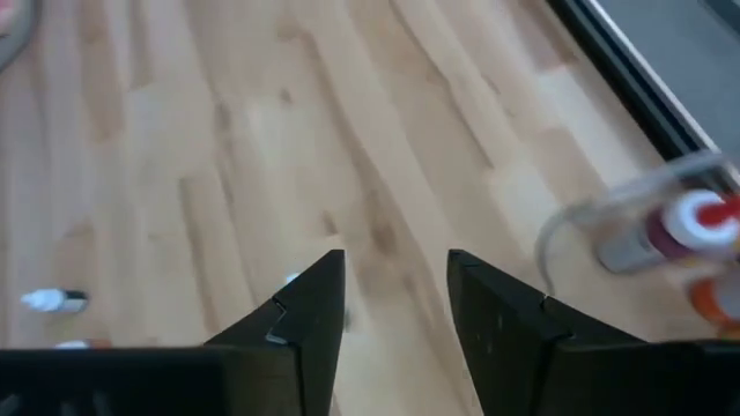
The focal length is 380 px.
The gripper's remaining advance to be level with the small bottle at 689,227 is 83mm.
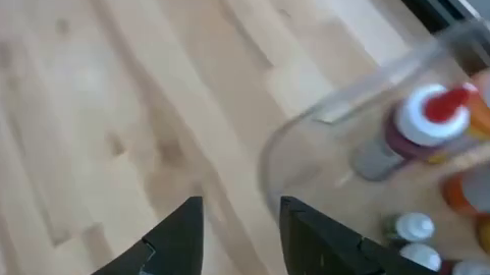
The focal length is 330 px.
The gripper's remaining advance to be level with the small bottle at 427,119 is 62mm.
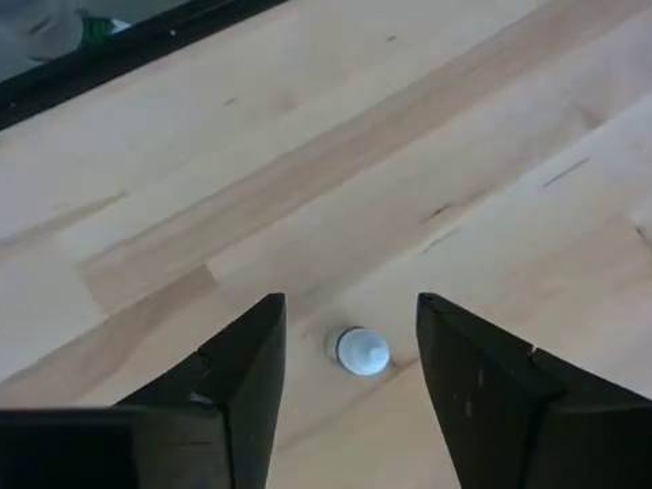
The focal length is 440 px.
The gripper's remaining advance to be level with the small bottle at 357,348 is 44mm.
